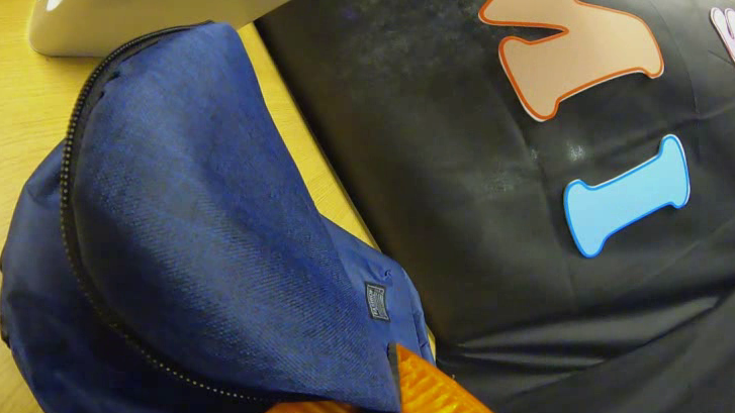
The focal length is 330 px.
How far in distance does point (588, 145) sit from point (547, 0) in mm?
277

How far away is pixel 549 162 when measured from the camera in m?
0.459

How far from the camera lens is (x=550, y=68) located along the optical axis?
0.394 metres

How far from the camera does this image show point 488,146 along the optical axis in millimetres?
471

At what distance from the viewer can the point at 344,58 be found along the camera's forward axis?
47.1 centimetres

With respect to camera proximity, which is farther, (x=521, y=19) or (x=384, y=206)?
(x=384, y=206)

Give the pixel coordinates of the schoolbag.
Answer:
(182, 223)

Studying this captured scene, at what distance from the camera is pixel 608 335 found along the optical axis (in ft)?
1.767

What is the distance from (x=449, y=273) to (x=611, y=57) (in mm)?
521

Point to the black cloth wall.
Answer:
(445, 172)

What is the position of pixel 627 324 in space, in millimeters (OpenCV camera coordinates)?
(596, 311, 521)

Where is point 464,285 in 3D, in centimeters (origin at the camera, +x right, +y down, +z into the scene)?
(18.0, 16.8, 57.1)

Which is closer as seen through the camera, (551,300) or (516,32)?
(516,32)

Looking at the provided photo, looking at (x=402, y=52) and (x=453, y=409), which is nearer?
(x=453, y=409)

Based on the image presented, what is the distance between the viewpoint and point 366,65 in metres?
0.466

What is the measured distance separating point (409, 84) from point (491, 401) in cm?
84.4

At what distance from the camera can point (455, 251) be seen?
1.802 feet

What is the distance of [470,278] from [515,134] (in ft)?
0.986

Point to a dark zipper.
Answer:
[76,172]

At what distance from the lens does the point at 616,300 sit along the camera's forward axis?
1.681 feet
